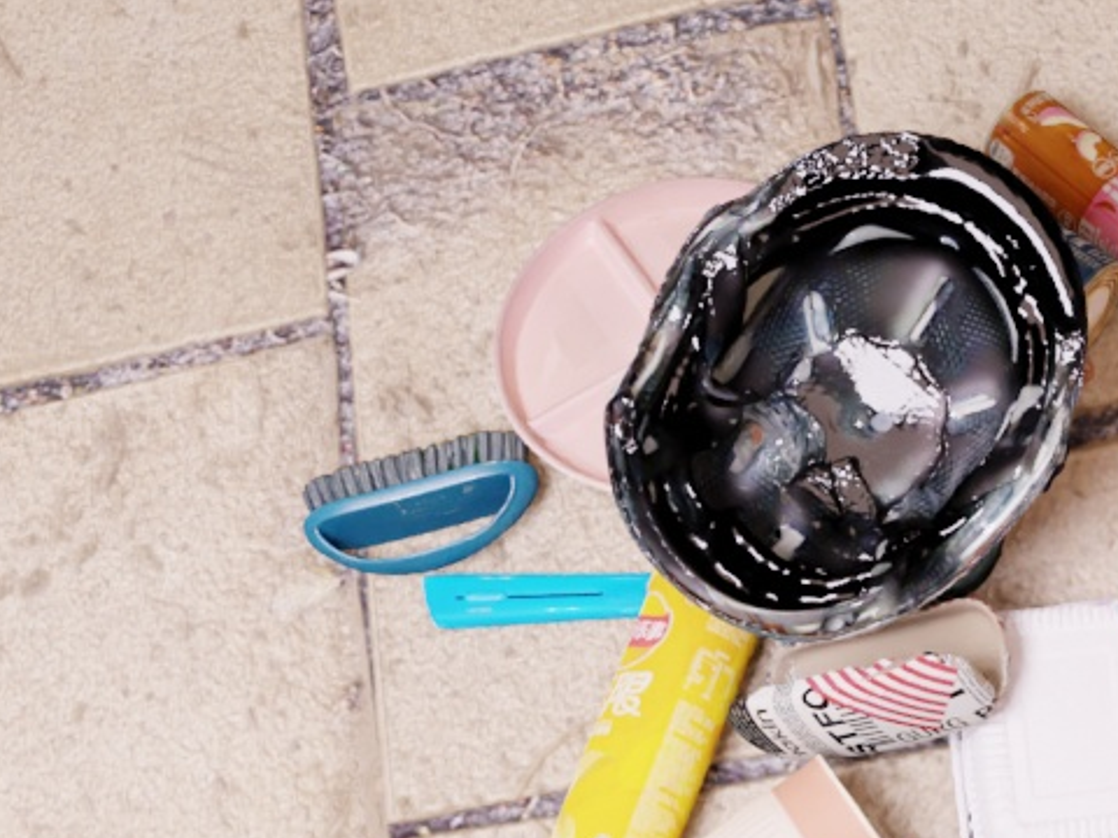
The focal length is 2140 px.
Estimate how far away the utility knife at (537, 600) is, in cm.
126.2
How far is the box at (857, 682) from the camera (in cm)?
117.3
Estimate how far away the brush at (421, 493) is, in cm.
126.9
